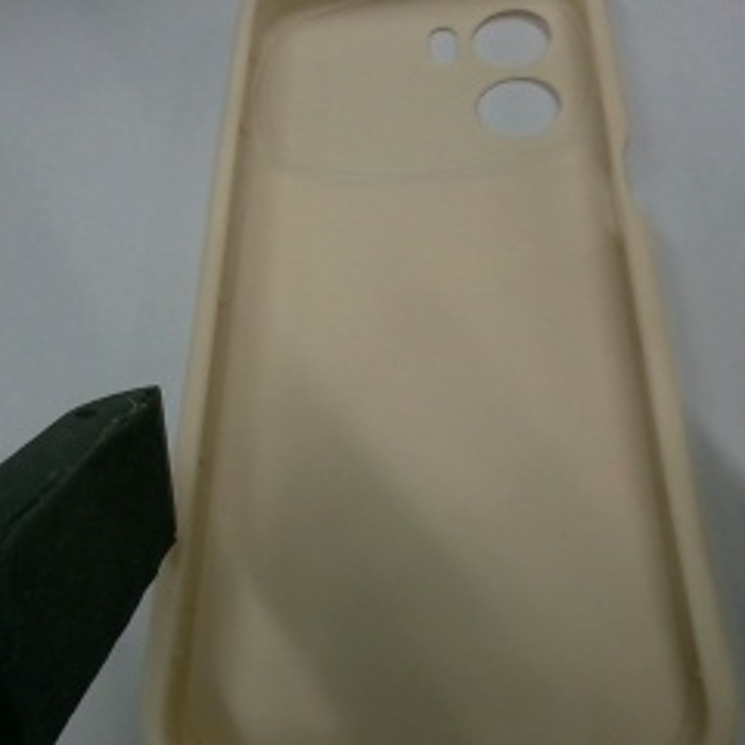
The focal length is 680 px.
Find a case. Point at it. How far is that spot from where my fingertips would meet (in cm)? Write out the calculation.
Where the fingertips would meet: at (461, 411), depth ~ 11.2 cm
Case: at (436, 420), depth ~ 11.8 cm
Forward = object depth - fingertip depth = 11.8 - 11.2 = 0.6 cm
Right of the fingertips ~ -0.4 cm
Down from the fingertips ~ 0.2 cm
Straight-line distance = sqrt(forward**2 + right**2 + down**2) = sqrt(0.6**2 + (-0.4)**2 + 0.2**2) = 0.7 cm
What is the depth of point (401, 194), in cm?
13.9
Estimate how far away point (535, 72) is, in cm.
15.0
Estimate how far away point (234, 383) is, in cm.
12.4
